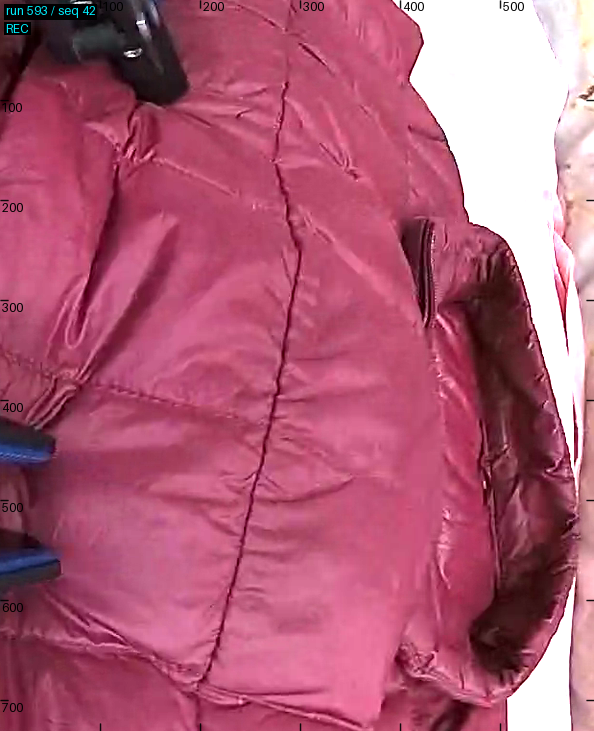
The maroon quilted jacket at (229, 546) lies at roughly 12.7 cm from the camera.
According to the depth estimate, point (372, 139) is 24.9 cm from the camera.
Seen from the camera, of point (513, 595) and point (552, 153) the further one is point (552, 153).
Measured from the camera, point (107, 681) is 10.3 cm away.
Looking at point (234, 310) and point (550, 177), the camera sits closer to point (234, 310).
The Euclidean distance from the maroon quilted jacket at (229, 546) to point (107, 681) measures 4.0 cm.
